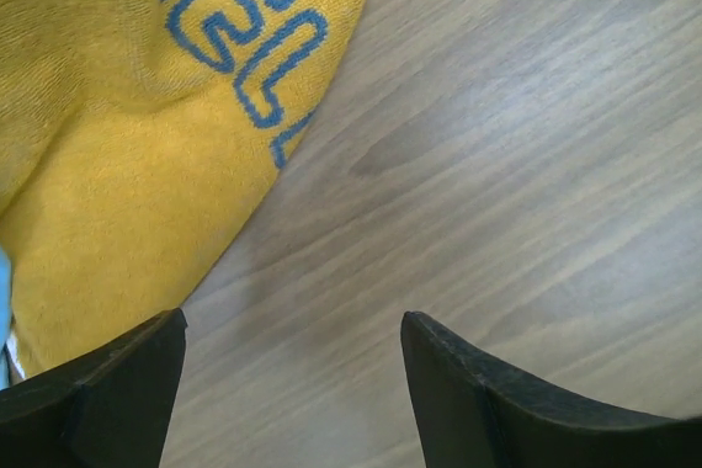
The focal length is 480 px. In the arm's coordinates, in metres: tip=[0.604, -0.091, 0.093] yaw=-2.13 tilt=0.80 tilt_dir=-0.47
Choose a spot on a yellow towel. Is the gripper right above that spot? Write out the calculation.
Yellow towel: at (112, 112)
Where the gripper would land: (312, 288)
Gap right in the image ≈ -0.077 m
Gap up in the image ≈ 0.074 m
Image right, in the arm's axes = (cos(yaw), sin(yaw)) = (cos(-2.13), sin(-2.13)) = (-0.531, -0.848)
Image up, in the arm's axes = (-sin(yaw), cos(yaw)) = (0.848, -0.531)
Move = gap right * image right + gap up * image up = -0.077 * (-0.531, -0.848) + 0.074 * (0.848, -0.531) = (0.104, 0.026) m
Goal = tip + move = (0.604, -0.091) + (0.104, 0.026) = (0.708, -0.065) m
Length of the move = sqrt(0.104^2 + 0.026^2) = 0.107 m
Lined up (within 0.02 m)? 0.107 >= 0.02, so no
